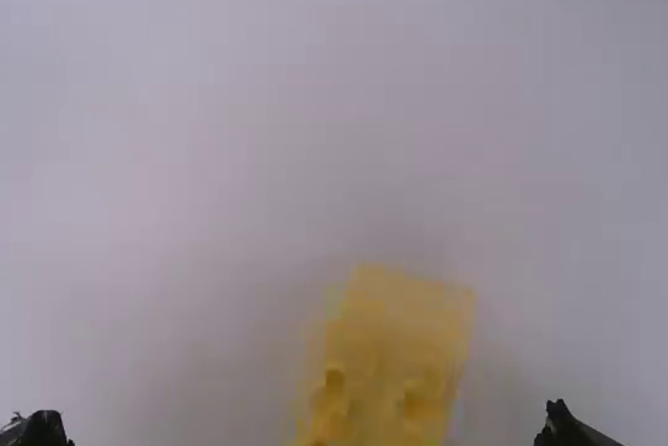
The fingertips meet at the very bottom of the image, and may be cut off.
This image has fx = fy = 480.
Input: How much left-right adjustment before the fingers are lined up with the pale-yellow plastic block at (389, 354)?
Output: It's 2.4 cm to the right.
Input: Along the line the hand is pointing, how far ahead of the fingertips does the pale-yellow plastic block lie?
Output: 3.6 cm from the fingertips.
